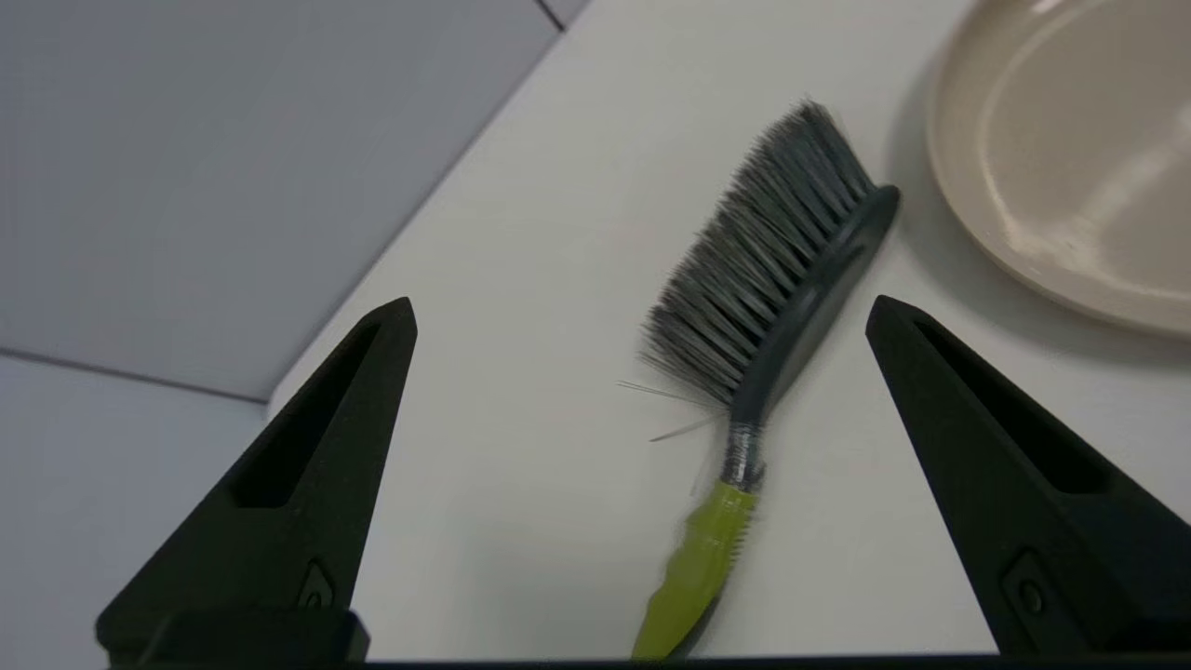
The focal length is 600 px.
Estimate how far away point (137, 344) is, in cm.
44.6
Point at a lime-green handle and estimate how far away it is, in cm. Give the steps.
Pixel: (717, 522)
Edge pixels: (667, 564), (721, 589)
Size in the image = sqrt((721 - 667)^2 + (589 - 564)^2) = 60 px
True size: about 2.7 cm
Distance = focal length * true size / size in the image = 600 * 2.7 / 60 = 27.0 cm
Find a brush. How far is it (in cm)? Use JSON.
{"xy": [770, 268], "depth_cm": 28.3}
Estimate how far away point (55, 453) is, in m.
0.403
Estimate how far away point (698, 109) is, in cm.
38.9
